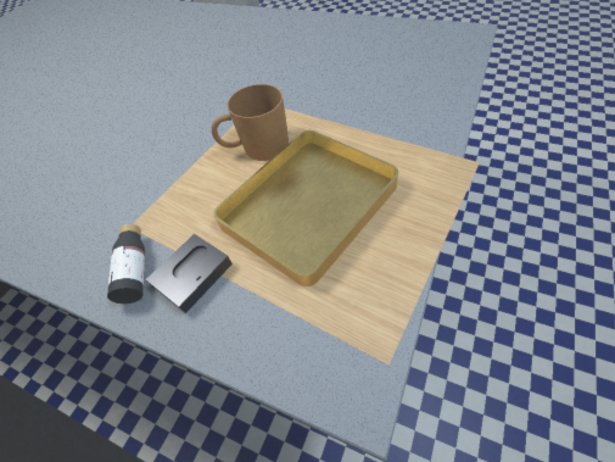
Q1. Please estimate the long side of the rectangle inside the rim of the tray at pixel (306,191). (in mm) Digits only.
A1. 227

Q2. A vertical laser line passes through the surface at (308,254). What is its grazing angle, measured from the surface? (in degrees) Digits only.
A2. 90

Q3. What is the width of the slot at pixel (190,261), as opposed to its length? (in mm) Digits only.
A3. 26

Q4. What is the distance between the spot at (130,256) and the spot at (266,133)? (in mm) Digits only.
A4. 277

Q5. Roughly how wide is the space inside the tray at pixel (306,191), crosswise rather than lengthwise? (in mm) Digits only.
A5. 184

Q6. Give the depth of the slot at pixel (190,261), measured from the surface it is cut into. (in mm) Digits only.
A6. 6

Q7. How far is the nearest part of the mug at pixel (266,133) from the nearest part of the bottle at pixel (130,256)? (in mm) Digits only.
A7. 191

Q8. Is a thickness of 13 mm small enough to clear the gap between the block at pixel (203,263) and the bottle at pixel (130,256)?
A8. no

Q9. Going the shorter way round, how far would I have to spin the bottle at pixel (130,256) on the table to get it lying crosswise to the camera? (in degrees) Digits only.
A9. 76

